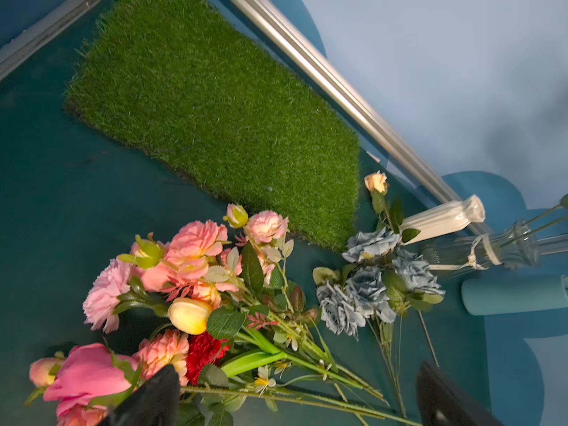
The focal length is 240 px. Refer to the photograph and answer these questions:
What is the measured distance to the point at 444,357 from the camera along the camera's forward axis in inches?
20.63

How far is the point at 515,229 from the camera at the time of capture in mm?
440

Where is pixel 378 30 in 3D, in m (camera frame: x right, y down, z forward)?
(0.167, -0.295, 0.425)

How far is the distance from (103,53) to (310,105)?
0.33 m

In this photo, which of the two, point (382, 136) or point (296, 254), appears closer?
point (296, 254)

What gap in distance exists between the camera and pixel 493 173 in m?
0.56

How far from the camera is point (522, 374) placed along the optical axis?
574 millimetres

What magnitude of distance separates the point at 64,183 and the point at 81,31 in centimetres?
19.0

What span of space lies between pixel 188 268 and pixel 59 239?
0.15 m

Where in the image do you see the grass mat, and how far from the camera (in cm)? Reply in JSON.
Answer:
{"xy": [212, 110], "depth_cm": 38.4}

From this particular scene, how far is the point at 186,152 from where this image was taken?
35.0 centimetres

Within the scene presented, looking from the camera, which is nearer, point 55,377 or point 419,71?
point 55,377

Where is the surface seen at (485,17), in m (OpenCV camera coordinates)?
(0.308, -0.277, 0.365)

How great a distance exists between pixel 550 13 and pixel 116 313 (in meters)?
0.66

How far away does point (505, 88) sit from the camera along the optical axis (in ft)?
1.38

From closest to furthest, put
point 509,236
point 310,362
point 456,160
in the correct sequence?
point 310,362 → point 509,236 → point 456,160

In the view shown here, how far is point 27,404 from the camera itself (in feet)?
0.74

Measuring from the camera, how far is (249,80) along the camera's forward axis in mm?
434
